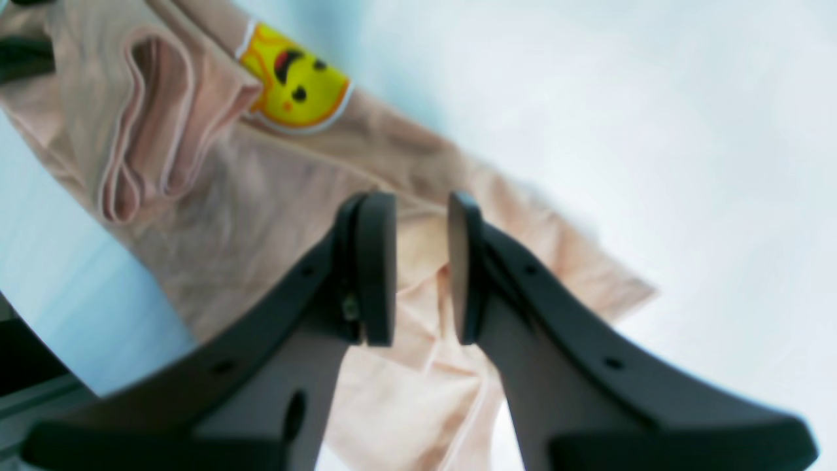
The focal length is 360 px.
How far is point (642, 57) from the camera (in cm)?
20.8
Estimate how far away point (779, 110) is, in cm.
20.5
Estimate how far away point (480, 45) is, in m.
0.22
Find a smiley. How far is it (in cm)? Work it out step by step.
Pixel: (297, 81)
Opposite edges: (238, 57), (334, 117)
Apparent size = √((334 − 238)² + (117 − 57)²) = 113 px
Actual size ≈ 6.8 cm
Depth = focal length × actual size / apparent size = 360 × 6.8 / 113 = 21.7 cm
